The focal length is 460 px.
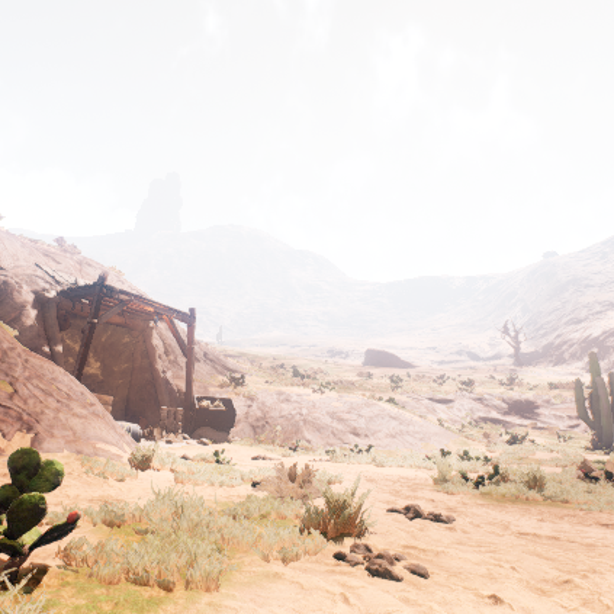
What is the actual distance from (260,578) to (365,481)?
5948mm

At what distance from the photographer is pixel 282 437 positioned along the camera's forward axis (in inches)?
681

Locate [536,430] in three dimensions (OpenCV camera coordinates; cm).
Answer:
(1212, 640, 2736)

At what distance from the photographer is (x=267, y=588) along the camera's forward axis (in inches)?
105

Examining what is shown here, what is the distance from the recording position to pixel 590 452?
777 inches

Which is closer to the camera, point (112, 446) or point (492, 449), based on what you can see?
point (112, 446)

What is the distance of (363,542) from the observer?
384cm

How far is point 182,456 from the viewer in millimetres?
11637

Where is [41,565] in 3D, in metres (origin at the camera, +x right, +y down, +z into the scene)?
(-1.52, 1.45, 2.70)

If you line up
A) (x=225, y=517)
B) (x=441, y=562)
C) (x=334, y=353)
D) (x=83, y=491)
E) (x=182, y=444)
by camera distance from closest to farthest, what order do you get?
(x=441, y=562)
(x=225, y=517)
(x=83, y=491)
(x=182, y=444)
(x=334, y=353)

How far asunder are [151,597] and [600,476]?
975 cm

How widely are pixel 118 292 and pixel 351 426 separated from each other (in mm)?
9693

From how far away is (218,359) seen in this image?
24.2m

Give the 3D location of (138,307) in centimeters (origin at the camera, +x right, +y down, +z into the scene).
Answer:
(-649, -4, 1731)

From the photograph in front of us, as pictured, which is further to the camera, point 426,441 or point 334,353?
point 334,353

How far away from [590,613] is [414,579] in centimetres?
87

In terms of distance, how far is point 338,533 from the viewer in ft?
13.1

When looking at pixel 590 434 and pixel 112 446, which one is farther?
pixel 590 434

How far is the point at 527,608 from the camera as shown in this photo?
267cm

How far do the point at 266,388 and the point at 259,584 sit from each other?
17.9 meters

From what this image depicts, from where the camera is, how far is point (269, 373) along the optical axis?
26080mm

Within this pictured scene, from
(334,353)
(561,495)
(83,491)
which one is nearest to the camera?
(83,491)

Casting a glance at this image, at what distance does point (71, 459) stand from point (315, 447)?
1097cm
